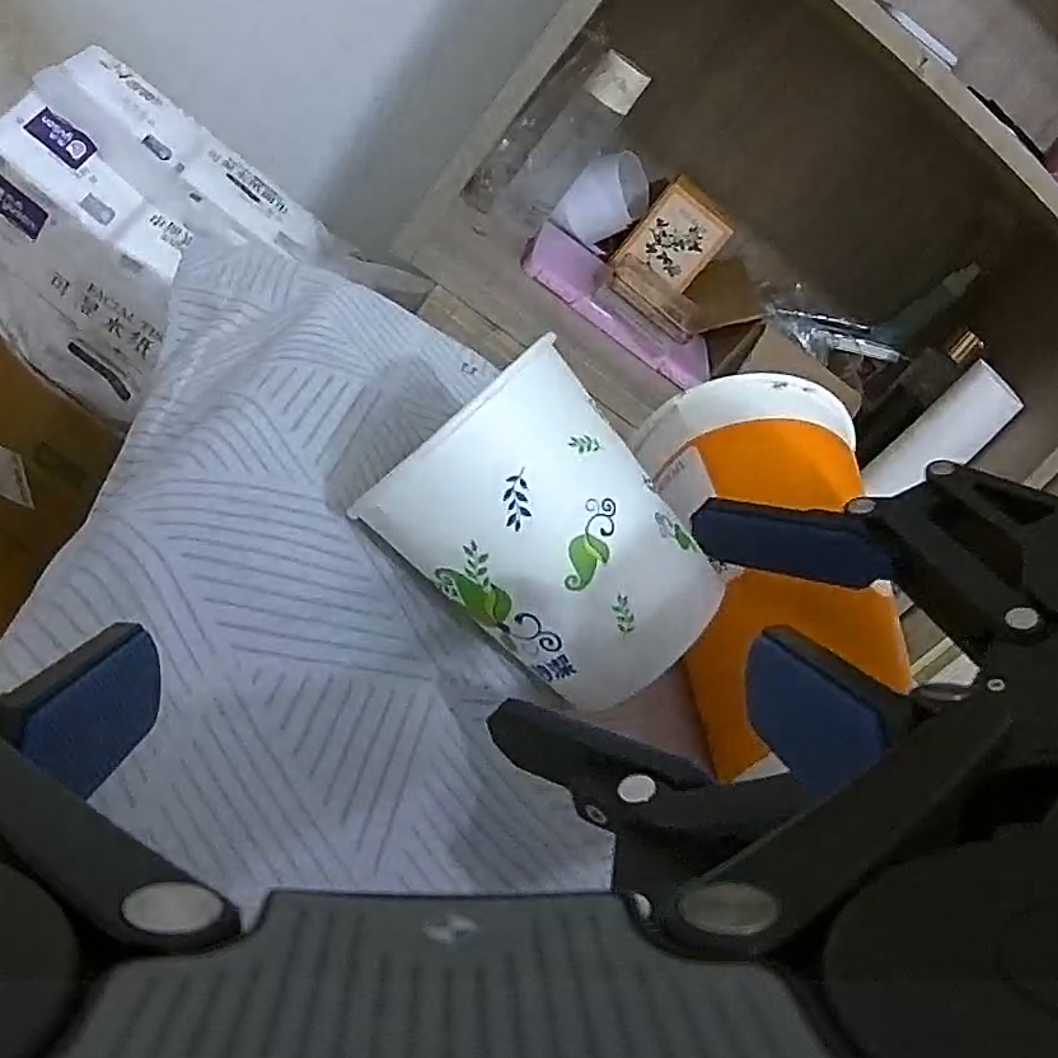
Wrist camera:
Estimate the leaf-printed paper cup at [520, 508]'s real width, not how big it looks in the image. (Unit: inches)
approximately 2 in
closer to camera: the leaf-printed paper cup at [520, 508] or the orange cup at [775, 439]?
the leaf-printed paper cup
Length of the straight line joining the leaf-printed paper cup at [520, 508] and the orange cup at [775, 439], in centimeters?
approximately 11 cm
